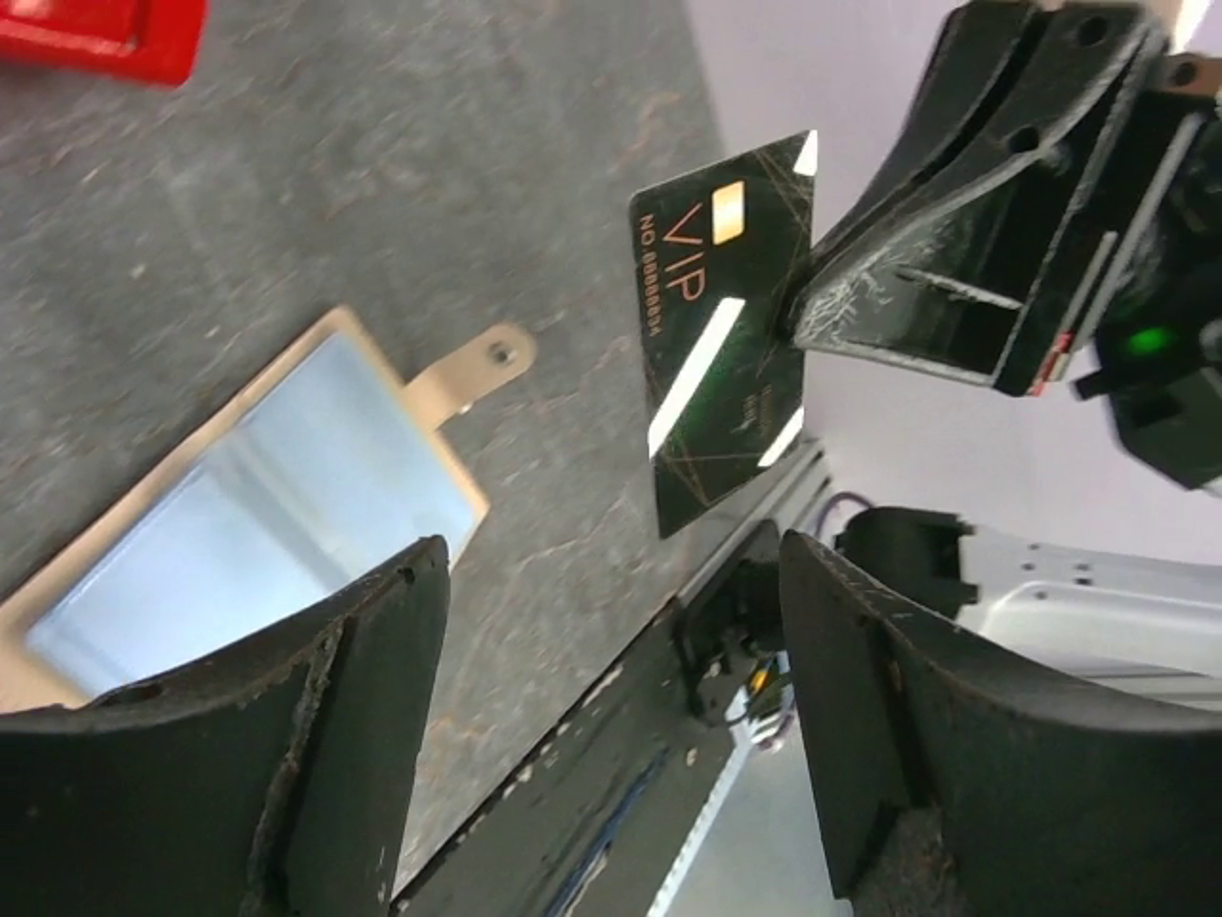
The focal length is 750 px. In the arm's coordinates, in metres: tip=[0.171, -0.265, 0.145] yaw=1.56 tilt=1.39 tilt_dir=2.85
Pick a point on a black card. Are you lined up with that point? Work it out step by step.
Black card: pixel (722, 230)
Spot straight below the gripper: (229, 619)
Offset right in the image ≈ -0.006 m, after correcting for the viewing angle (in raw pixels, the point is right of the landing spot)
Offset up in the image ≈ 0.063 m
Image right, in the arm's axes = (cos(yaw), sin(yaw)) = (cos(1.56), sin(1.56)) = (0.011, 1.000)
Image up, in the arm's axes = (-sin(yaw), cos(yaw)) = (-1.000, 0.011)
Move = offset right · image right + offset up · image up = -0.006 · (0.011, 1.000) + 0.063 · (-1.000, 0.011) = (-0.063, -0.005) m
Target = tip + move = (0.171, -0.265) + (-0.063, -0.005) = (0.108, -0.270) m
Distance to move = √((-0.063)² + (-0.005)²) = 0.063 m
Lined up (within 0.02 m)? 0.063 ≥ 0.02, so no
